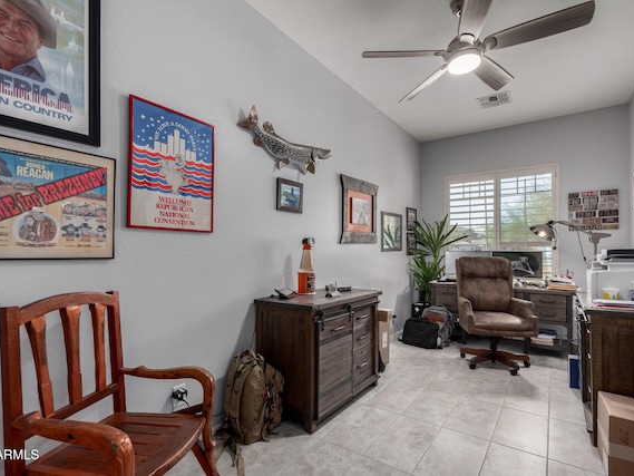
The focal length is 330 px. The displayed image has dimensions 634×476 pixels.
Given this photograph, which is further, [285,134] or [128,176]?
[285,134]

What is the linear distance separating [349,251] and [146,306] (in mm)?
2210

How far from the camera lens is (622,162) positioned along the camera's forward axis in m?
4.08

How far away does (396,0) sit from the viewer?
235cm

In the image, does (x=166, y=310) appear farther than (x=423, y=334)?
No

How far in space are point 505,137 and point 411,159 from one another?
52.2 inches

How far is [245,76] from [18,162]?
1551 millimetres

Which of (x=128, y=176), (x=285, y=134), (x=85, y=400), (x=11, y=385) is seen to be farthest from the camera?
(x=285, y=134)

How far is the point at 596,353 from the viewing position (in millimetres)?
2030

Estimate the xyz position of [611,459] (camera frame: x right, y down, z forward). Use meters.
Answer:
(1.47, 1.11, 1.67)

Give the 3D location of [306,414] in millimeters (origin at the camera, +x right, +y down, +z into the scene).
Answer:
(-66, 1152, 2178)

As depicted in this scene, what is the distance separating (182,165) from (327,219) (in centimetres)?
158

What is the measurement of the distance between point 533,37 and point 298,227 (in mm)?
2123

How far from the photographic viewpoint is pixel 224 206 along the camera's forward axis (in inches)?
89.2

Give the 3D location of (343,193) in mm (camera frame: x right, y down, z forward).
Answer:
(281, -469, 3496)

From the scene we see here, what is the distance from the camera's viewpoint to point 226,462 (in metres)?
1.85

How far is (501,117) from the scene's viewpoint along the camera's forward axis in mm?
4496

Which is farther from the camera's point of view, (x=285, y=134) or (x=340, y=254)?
(x=340, y=254)

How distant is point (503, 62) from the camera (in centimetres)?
317

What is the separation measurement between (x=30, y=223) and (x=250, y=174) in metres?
1.34

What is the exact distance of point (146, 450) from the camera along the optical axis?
1.20 meters

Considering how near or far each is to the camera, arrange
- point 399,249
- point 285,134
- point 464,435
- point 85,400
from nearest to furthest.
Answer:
point 85,400 → point 464,435 → point 285,134 → point 399,249

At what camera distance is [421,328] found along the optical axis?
403cm
